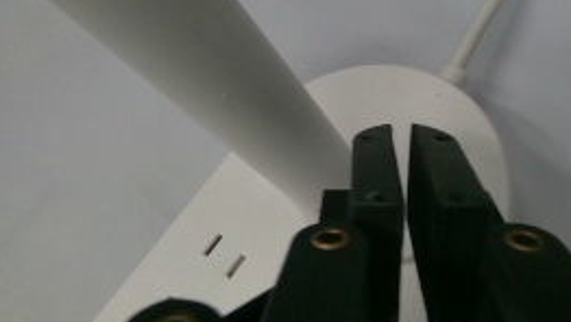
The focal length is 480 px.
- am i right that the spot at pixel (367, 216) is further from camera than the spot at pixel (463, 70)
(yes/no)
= no
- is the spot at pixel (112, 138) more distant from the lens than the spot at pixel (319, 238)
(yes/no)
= yes
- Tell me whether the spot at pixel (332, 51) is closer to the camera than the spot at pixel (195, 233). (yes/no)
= no
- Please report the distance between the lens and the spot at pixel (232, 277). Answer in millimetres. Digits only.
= 151
